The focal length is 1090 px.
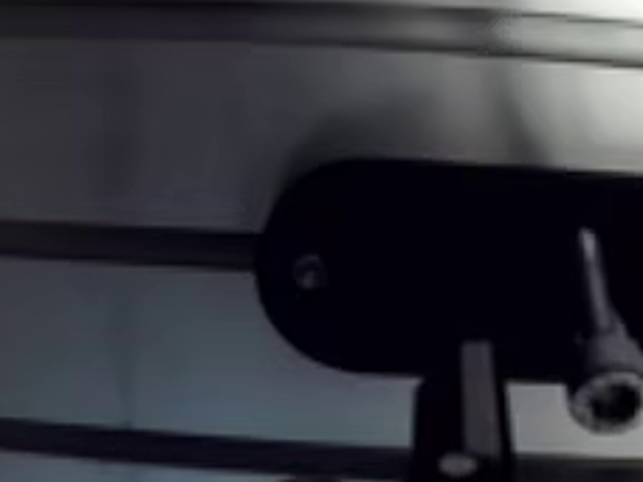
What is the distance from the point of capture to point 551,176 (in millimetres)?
219

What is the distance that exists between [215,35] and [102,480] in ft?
0.36

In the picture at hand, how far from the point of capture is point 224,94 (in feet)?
0.74

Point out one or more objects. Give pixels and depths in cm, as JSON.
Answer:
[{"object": "black holder", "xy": [503, 266], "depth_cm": 21.8}]

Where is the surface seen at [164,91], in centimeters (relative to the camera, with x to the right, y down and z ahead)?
(-3.3, -3.1, 22.6)

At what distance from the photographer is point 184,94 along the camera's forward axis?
0.740 feet

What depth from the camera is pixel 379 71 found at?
0.22m

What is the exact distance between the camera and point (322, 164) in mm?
223

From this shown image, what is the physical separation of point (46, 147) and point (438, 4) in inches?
3.52

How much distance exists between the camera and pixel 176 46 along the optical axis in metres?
0.22

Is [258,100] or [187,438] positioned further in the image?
[187,438]

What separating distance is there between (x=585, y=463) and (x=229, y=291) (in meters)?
0.09

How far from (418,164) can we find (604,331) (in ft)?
0.18

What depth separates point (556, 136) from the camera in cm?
22.1

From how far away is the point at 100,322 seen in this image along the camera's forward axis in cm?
24.3

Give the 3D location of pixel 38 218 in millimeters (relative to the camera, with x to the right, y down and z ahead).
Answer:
(-63, -5, 236)

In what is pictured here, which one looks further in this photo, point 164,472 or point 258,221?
point 164,472
